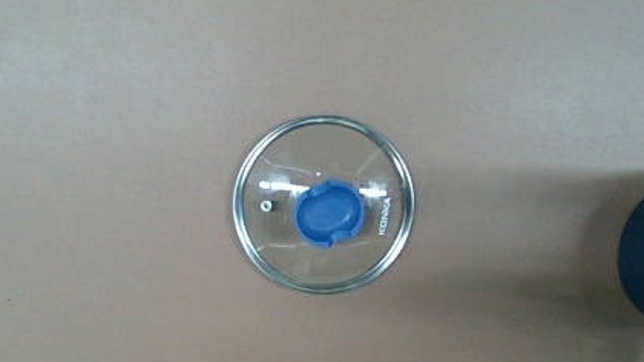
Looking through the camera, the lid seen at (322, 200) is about 52.9 cm away.
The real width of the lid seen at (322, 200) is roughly 17.3 cm.
